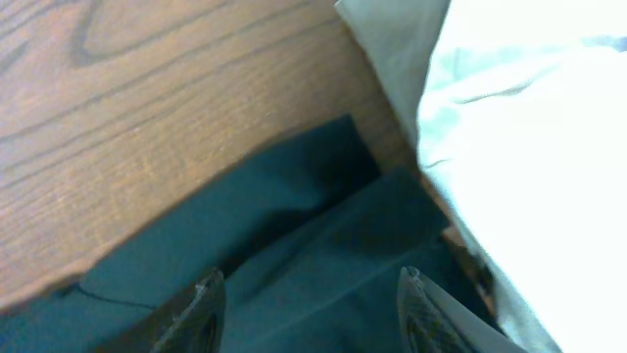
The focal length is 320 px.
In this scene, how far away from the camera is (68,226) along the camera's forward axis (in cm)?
20.9

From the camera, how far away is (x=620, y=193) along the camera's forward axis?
105 millimetres

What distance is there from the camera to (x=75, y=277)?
0.677 ft

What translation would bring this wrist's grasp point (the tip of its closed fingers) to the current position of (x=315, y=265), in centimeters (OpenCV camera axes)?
(0.3, 1.1, 6.8)

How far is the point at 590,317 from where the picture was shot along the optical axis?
10.6cm

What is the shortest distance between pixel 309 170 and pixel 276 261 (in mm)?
52

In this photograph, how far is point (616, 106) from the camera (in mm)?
107

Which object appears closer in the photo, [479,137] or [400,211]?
[479,137]

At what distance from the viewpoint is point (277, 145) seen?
0.17m

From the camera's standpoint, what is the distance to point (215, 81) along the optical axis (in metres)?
0.18

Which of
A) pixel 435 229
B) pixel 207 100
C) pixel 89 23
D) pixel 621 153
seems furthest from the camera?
pixel 89 23

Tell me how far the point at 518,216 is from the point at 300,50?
0.13m

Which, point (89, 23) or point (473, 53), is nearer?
point (473, 53)

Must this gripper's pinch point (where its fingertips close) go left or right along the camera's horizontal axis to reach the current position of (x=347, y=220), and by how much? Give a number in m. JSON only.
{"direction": "right", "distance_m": 0.019}

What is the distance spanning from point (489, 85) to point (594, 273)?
74 mm

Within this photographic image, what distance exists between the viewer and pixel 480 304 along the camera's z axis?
0.14 metres

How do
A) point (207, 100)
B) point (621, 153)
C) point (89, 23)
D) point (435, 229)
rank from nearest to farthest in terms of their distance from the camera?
point (621, 153)
point (435, 229)
point (207, 100)
point (89, 23)

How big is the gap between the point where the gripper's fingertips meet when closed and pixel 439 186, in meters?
0.07

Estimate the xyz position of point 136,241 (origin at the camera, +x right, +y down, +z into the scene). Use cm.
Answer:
(-10.7, 4.1, 19.4)

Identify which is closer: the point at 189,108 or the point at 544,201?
the point at 544,201

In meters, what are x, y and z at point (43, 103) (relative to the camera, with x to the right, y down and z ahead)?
(-0.183, -0.049, 0.216)

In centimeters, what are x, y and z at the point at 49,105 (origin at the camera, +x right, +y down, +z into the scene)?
(-17.8, -4.7, 21.4)

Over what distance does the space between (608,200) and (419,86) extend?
76 mm

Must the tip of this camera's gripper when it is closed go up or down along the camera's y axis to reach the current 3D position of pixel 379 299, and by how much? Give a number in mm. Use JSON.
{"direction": "down", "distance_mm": 26}

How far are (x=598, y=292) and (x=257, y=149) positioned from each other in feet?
0.51

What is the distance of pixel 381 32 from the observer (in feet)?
0.47

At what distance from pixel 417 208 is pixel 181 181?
5.26 inches
